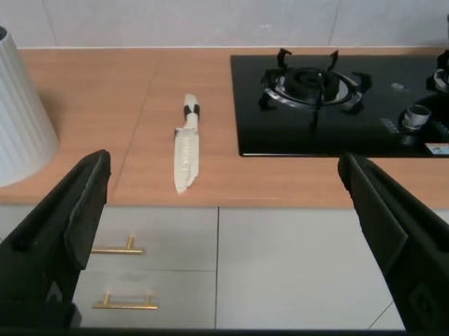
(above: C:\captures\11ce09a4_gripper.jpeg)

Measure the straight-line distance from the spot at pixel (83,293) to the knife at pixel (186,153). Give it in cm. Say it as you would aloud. Fifty-one centimetres.
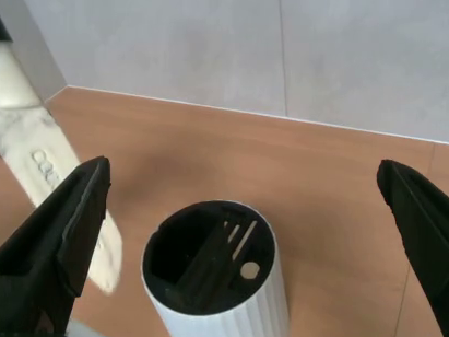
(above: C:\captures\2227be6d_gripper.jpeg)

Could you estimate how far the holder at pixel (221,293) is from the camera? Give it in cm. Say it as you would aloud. Thirty-five centimetres.
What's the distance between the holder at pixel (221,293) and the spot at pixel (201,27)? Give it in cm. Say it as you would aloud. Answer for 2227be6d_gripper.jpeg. Sixty-six centimetres.
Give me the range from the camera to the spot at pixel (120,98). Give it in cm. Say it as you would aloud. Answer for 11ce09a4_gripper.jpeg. Sixty-four centimetres.
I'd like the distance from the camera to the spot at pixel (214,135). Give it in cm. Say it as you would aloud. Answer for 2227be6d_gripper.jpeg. Ninety-one centimetres.
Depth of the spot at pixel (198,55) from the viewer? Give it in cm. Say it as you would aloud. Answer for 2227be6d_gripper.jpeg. Eighty-nine centimetres.
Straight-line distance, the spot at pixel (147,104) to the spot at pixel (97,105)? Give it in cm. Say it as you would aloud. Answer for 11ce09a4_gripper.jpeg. Eleven centimetres.
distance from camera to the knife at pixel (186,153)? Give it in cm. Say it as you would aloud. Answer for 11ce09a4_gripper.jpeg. Fifty centimetres.
